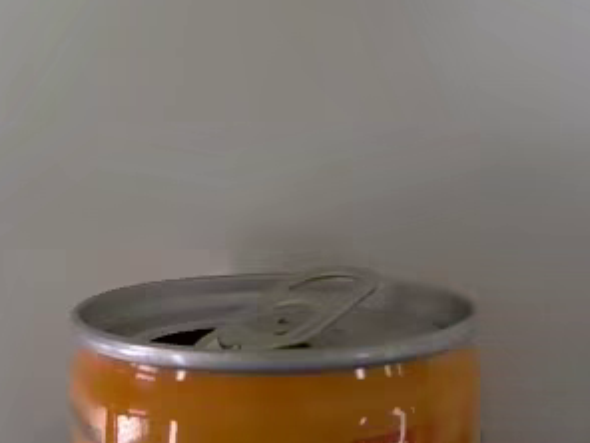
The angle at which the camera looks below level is 83 degrees.
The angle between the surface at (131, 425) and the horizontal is 28 degrees.
